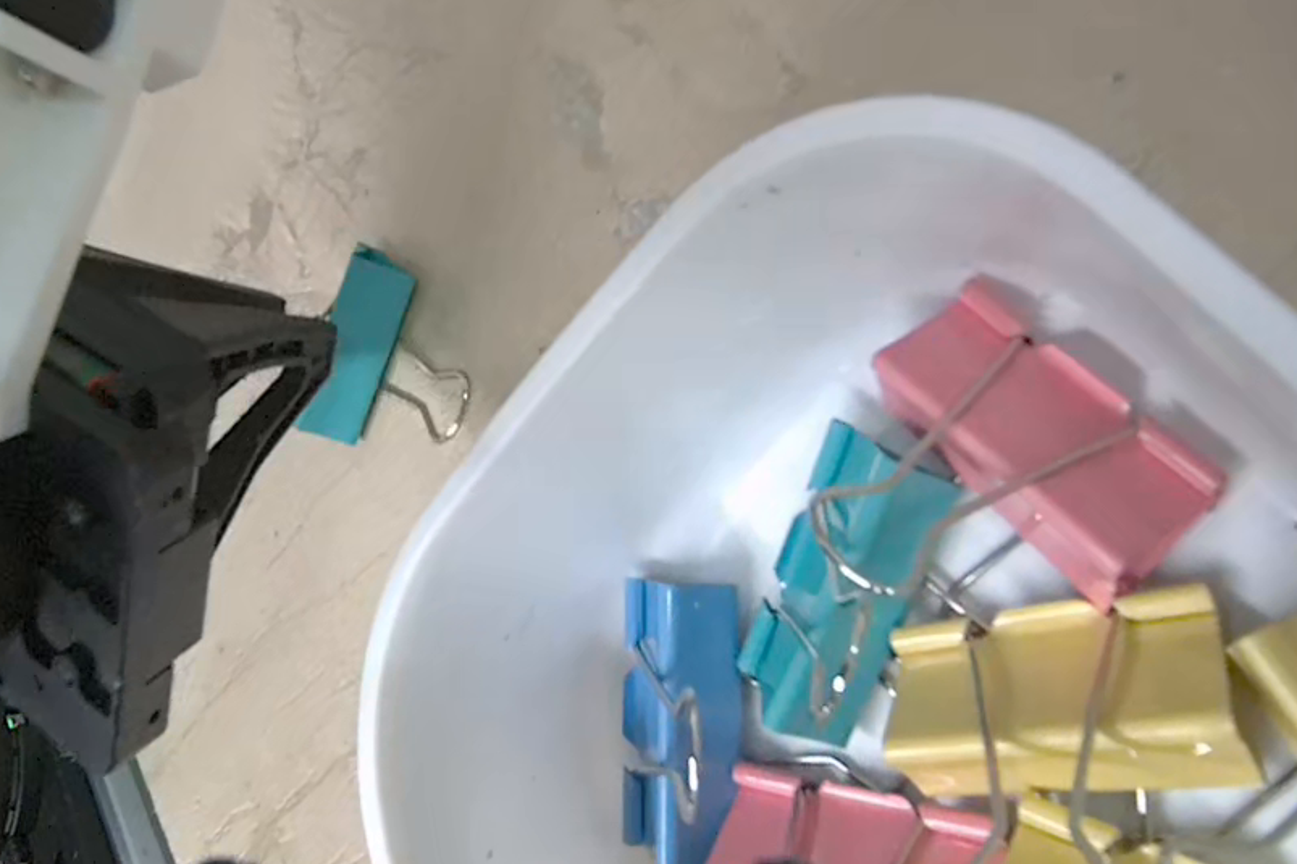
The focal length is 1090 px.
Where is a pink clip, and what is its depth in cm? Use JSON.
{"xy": [997, 394], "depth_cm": 18.8}
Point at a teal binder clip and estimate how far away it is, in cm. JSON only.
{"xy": [826, 637], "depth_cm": 19.4}
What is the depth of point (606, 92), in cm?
28.3
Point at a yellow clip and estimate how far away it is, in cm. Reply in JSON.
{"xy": [1170, 732], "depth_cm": 16.0}
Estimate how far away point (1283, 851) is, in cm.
16.1
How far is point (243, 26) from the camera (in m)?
0.411
